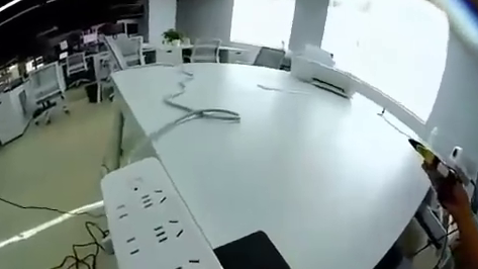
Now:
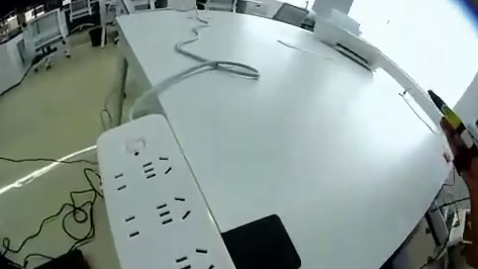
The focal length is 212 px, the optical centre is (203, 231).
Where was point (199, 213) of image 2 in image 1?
[191, 232]
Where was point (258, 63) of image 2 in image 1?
[240, 107]
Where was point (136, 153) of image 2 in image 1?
[136, 188]
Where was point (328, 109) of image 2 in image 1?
[306, 140]
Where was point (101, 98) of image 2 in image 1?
[100, 154]
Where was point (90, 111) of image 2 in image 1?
[90, 167]
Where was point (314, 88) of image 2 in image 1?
[292, 123]
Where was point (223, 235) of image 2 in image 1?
[215, 250]
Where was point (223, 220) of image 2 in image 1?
[214, 238]
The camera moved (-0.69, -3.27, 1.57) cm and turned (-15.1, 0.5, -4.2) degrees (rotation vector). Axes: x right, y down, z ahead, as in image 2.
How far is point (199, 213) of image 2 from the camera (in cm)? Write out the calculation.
Same point in image 1: (191, 232)
Lens distortion: small
Corrected for the turn = (191, 232) rotated by (15.1, -0.5, 4.2) degrees = (191, 174)
Parallax in y = 174 - 213 = -39 px
Pixels from centre = 174 - 231 = -57 px
Depth = (focal length × move down - pixels from centre × move ahead) / parallax = (212 × (-3.27) - (-57) × 1.57) / (-39) = (-693.24 - (-89.49)) / (-39) = -603.75 / (-39) = 15.5 cm
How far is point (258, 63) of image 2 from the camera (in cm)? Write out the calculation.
Same point in image 1: (240, 107)
Lens distortion: too large to triangulate
Estimated depth ≈ 30.9 cm
